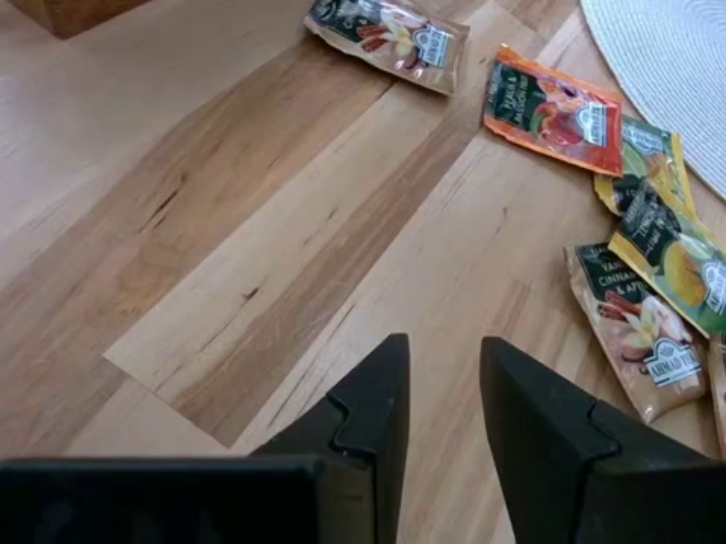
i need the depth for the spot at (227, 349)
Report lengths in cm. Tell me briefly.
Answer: Its depth is about 15.1 centimetres.
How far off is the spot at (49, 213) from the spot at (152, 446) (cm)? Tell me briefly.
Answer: That's roughly 7.7 centimetres.
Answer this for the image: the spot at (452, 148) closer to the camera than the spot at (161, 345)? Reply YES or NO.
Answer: NO.
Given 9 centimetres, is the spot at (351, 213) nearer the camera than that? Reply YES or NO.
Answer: NO.
